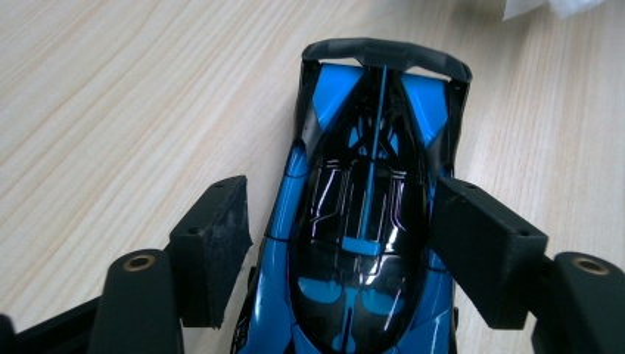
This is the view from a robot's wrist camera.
[INFO] distance camera to the spot at pixel (x=264, y=86) (cm): 16.8
[INFO] distance camera to the spot at pixel (x=96, y=92) (cm): 16.8
[INFO] distance camera to the spot at pixel (x=105, y=121) (cm): 16.0
[INFO] distance camera to the spot at pixel (x=603, y=245) (cm): 13.0
